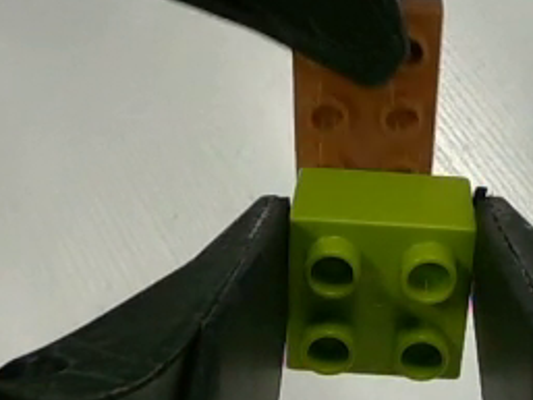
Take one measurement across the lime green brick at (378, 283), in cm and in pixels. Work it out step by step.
Real span ~ 3.5 cm
Edge pixels: (373, 373), (386, 172)
Apparent span = sqrt((386 - 373)**2 + (373 - 172)**2) = 201 px
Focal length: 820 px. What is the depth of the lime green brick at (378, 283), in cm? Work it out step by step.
Distance = focal length * real span / apparent span = 820 * 3.5 / 201 = 14.3 cm
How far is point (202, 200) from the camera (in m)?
0.41
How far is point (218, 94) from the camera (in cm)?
43.9
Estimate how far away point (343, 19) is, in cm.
15.3
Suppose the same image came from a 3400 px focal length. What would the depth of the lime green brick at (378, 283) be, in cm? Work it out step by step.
Distance = focal length * real span / apparent span = 3400 * 3.5 / 201 = 59.2 cm
